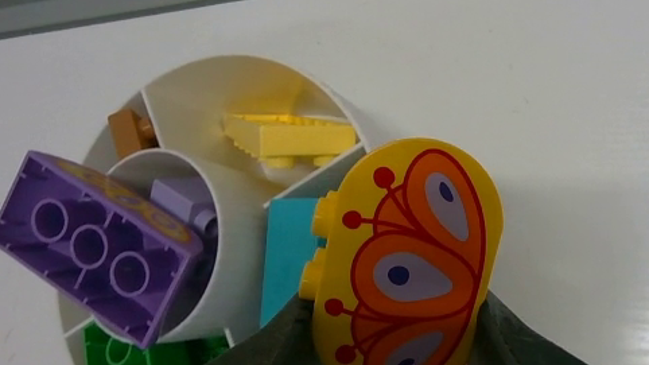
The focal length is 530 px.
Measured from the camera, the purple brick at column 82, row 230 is 158 mm away.
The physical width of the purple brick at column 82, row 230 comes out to 36 mm.
